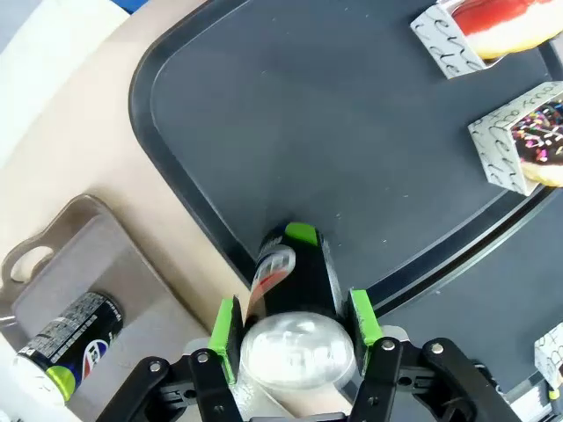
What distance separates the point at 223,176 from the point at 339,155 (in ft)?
0.281

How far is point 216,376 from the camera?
0.304ft

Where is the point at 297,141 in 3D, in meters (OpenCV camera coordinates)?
(0.011, -0.052, 0.222)

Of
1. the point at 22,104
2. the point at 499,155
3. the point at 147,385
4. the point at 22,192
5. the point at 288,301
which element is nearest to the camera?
the point at 147,385

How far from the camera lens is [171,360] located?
0.925 ft

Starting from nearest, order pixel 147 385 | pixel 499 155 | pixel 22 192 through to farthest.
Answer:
pixel 147 385
pixel 499 155
pixel 22 192

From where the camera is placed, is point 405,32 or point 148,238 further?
point 148,238

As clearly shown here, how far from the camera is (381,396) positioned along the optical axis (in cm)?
7.9

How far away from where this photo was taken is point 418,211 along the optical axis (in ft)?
0.764

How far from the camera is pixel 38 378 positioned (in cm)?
15.4

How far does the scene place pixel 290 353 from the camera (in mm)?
107

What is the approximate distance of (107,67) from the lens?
0.211 metres

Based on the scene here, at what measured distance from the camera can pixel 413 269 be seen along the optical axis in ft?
0.810

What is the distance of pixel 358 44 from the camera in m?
0.199

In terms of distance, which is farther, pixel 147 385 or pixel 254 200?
pixel 254 200

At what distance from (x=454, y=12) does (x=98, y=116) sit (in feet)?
0.880

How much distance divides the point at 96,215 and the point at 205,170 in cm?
10.8

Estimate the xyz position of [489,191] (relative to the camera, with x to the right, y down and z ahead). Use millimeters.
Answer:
(172, -20, 226)

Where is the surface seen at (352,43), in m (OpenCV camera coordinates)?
(0.050, -0.122, 0.200)

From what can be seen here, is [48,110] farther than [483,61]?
Yes

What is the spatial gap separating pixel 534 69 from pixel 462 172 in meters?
0.123

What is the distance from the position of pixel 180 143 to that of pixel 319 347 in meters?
0.178

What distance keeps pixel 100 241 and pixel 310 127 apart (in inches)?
7.92
